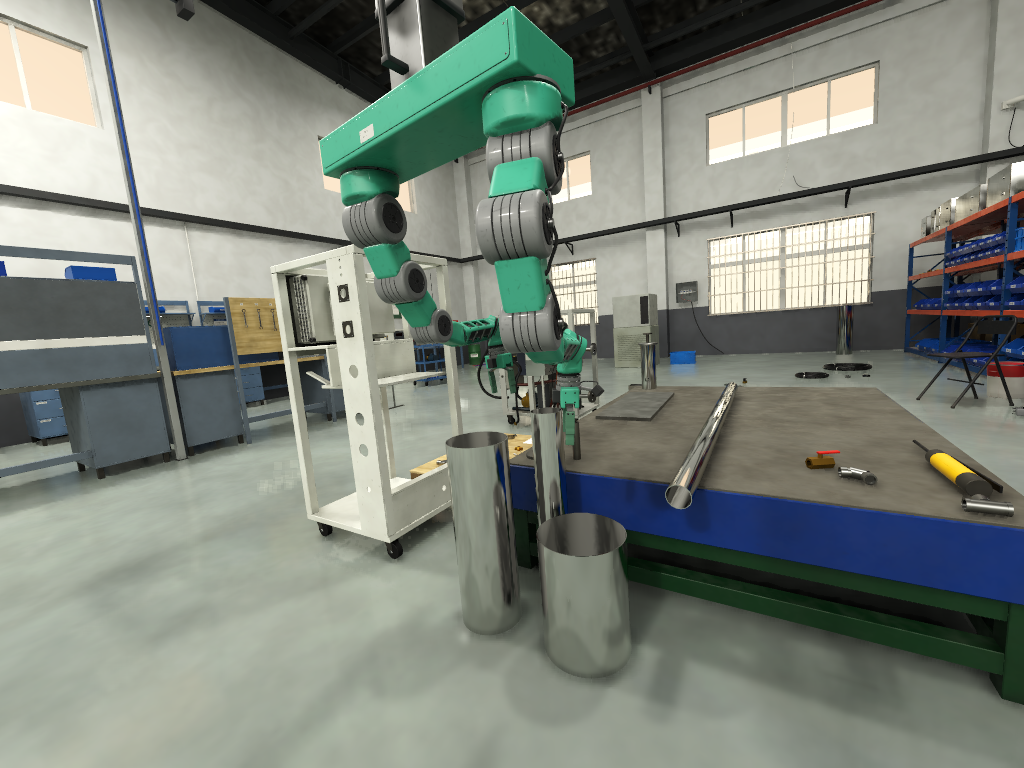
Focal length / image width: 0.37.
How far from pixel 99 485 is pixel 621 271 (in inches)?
415.95

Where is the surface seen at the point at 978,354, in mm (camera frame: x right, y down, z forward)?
(4160, -263, 3690)

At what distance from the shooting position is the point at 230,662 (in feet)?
4.399

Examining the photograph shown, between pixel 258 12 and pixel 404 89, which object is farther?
pixel 258 12

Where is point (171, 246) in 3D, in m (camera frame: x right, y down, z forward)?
(-5.625, -2.271, 6.836)

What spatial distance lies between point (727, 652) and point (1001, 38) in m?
11.422

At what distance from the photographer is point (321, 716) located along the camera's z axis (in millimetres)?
1121

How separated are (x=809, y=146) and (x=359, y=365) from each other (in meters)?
10.805

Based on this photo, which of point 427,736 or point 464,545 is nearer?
point 427,736

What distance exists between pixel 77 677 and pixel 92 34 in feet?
29.498

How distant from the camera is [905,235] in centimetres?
803.8

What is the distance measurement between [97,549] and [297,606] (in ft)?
5.010

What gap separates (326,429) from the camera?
15.996ft

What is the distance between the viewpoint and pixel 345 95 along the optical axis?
962.1cm

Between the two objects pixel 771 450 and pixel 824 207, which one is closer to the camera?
pixel 771 450

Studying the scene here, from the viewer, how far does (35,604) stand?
1753mm

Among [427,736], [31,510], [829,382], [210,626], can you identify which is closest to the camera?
[427,736]

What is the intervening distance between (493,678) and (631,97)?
483.89 inches

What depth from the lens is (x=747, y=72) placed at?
893.9 cm

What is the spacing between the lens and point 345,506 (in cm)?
221.1

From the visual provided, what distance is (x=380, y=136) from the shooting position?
2.771 ft

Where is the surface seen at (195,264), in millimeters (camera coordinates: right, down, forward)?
(-5447, -2057, 7122)

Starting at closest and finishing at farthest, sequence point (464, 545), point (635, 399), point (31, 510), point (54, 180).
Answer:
point (464, 545) < point (635, 399) < point (31, 510) < point (54, 180)
